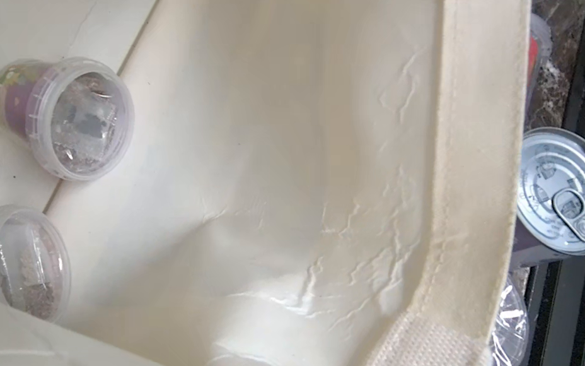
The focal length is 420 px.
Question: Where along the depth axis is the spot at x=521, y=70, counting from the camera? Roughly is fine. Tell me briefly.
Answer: The depth at the spot at x=521, y=70 is 150 mm.

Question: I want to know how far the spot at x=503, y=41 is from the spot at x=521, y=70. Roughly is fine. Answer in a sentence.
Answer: The distance of the spot at x=503, y=41 from the spot at x=521, y=70 is about 11 mm.

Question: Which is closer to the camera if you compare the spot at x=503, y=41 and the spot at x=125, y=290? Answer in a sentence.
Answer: Between the spot at x=503, y=41 and the spot at x=125, y=290, the one closer to the camera is the spot at x=503, y=41.

